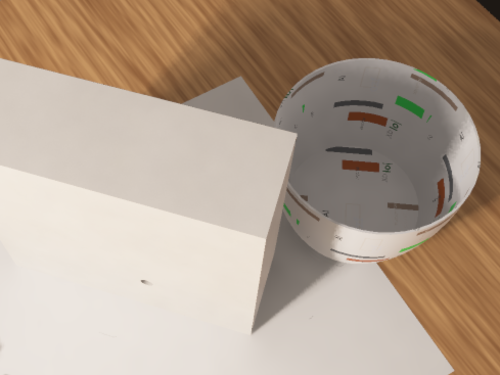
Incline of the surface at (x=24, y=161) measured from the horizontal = 0 degrees
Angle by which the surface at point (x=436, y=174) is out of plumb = 15 degrees
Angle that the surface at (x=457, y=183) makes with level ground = 82 degrees
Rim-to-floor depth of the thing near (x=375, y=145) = 3.9 inches
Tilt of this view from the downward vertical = 28 degrees
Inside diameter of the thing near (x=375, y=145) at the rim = 5.9 inches
